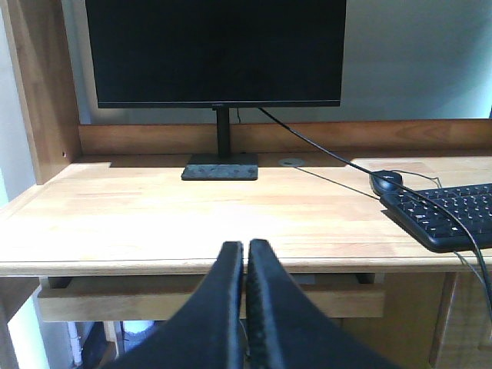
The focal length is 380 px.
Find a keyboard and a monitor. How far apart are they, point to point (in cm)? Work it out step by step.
Keyboard: pixel (478, 211), depth ≈ 61.0 cm
Monitor: pixel (215, 50), depth ≈ 79.9 cm
Gap in the image plane ≈ 53.6 cm
Depth gap = 79.9 - 61.0 = 18.9 cm
Distance = √(gap in the image plane² + depth gap²) = √(53.6² + 18.9²) = 56.8 cm
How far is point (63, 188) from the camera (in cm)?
78.9
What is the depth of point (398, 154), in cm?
98.2
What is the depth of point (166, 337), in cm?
6.8
